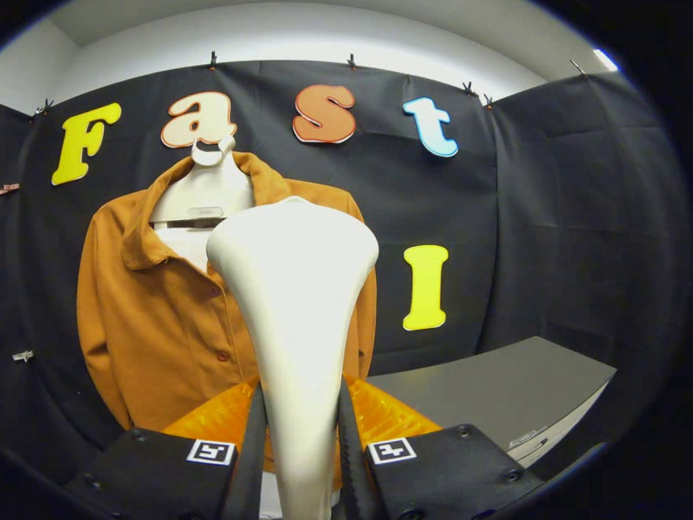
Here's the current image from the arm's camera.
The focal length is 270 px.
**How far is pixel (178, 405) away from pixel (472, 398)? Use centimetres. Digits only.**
45.7

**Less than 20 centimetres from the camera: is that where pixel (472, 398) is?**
No.

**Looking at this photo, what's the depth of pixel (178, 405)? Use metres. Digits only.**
0.264

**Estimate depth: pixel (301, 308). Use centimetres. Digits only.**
11.9

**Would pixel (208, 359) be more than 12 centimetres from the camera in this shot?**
Yes.

